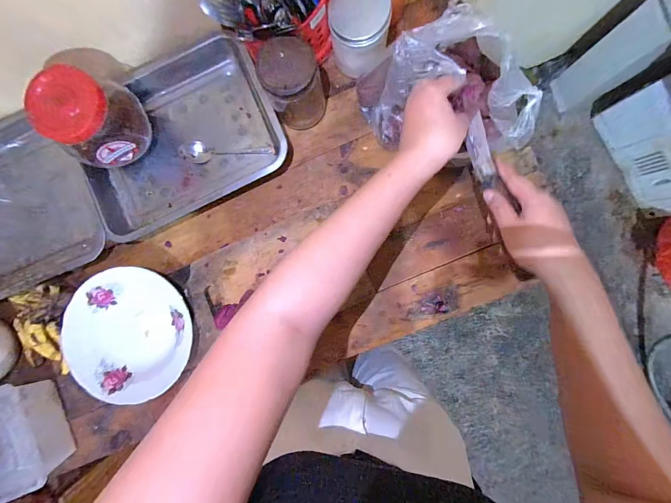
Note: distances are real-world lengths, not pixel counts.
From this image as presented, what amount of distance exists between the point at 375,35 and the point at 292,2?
0.121 m

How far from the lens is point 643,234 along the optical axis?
1180 mm

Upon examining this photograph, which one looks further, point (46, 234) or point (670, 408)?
point (670, 408)

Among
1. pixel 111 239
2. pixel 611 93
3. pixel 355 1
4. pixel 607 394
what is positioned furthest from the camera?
pixel 611 93

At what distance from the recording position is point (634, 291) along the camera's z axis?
1212mm

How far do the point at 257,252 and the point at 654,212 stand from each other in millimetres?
1422

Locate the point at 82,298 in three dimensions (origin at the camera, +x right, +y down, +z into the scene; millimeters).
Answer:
(-415, 77, 515)

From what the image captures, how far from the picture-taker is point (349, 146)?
1.762 ft

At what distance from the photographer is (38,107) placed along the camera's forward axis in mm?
416

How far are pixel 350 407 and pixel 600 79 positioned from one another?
1341 millimetres

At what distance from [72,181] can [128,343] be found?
30.4 centimetres

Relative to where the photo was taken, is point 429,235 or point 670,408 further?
point 670,408

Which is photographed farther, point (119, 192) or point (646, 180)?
point (646, 180)

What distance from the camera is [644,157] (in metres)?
1.087

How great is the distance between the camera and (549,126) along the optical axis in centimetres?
123.0

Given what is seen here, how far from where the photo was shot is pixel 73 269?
0.539 m

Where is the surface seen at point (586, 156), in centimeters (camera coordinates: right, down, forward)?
(95.3, -35.9, 118.9)

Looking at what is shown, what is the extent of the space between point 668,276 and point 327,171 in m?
1.320

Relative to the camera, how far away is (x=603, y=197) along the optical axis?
1.206 meters

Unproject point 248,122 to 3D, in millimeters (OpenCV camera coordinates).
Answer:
(-151, -224, 544)

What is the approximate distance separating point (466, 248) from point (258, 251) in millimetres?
347

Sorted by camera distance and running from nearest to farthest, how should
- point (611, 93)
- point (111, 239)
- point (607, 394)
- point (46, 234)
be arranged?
point (607, 394)
point (111, 239)
point (46, 234)
point (611, 93)

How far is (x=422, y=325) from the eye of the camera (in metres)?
0.526
